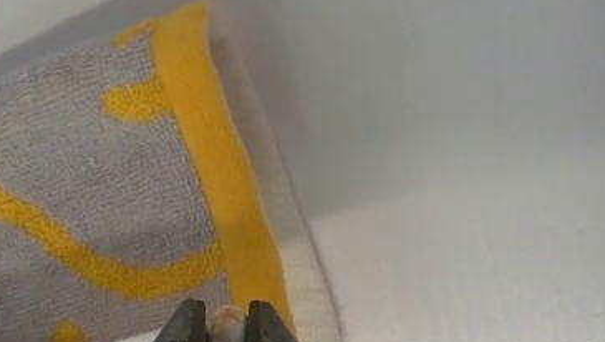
camera-to-surface at (398, 156) distance ... 19 cm
estimated depth of the surface at (108, 284) ... 20 cm
viewer distance to the surface at (585, 73) ... 18 cm
estimated 3D distance, the surface at (101, 175) to the surface at (309, 188) ... 6 cm
true distance the surface at (256, 176) to the surface at (493, 168) ... 6 cm
